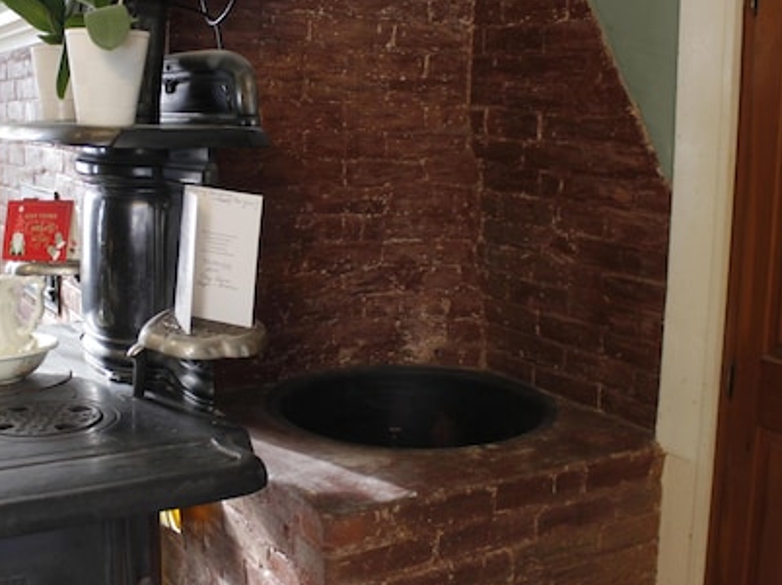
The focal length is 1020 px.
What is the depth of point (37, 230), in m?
2.35
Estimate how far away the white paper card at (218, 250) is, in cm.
174.6
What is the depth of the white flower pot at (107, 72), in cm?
182.3
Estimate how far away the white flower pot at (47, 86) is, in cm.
208.6
